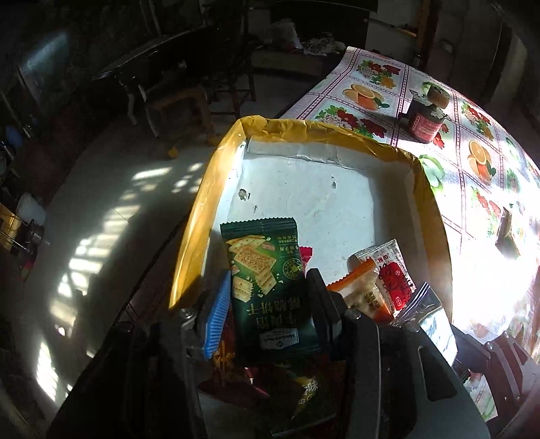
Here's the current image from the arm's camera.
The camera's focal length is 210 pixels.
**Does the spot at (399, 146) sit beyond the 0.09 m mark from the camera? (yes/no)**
Yes.

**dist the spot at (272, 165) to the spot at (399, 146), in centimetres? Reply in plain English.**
The actual distance between the spot at (272, 165) and the spot at (399, 146) is close to 18.1 cm.

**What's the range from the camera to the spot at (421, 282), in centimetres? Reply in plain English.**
From the viewpoint of this photo, the spot at (421, 282) is 14.0 cm away.

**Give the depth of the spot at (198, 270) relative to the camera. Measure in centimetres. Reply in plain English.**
The distance from the camera to the spot at (198, 270) is 13.0 cm.

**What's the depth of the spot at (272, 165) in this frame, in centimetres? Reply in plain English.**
From the viewpoint of this photo, the spot at (272, 165) is 19.5 cm away.

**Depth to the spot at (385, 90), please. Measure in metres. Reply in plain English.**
The distance from the camera to the spot at (385, 90) is 0.290 m.

